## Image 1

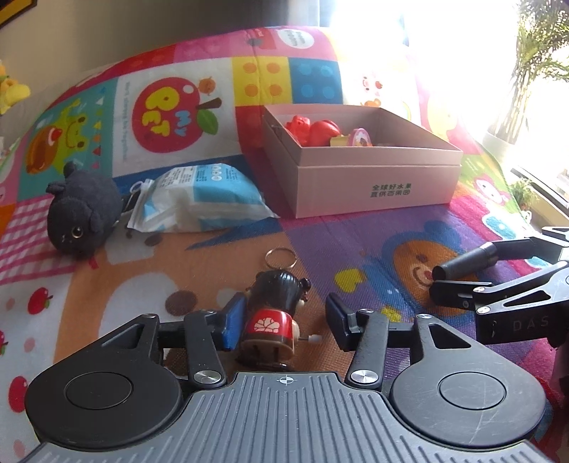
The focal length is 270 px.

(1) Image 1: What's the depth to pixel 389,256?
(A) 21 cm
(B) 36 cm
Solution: A
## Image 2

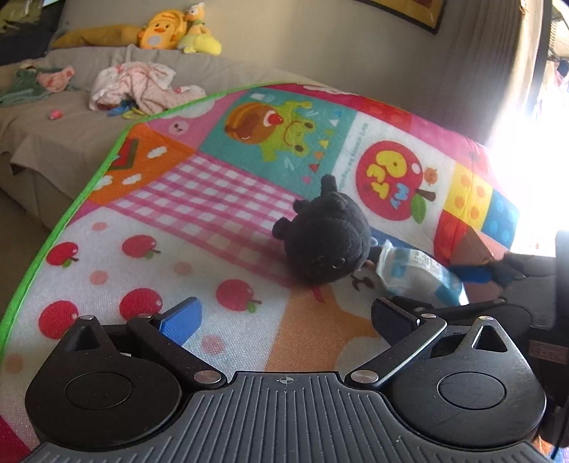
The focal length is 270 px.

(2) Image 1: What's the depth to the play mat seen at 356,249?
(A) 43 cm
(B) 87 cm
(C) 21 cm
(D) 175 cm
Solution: C
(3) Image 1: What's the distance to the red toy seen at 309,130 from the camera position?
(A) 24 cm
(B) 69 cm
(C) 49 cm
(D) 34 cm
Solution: D
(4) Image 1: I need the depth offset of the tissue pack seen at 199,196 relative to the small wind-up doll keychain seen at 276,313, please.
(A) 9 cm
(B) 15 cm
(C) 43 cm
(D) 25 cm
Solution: A
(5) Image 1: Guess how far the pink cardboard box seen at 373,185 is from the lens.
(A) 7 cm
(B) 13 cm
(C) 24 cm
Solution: C
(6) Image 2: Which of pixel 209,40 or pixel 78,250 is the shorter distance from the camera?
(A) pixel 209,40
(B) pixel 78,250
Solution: B
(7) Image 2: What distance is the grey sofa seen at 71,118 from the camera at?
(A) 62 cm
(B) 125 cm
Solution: A
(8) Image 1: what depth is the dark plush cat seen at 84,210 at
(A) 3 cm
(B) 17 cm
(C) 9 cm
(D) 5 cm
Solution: B
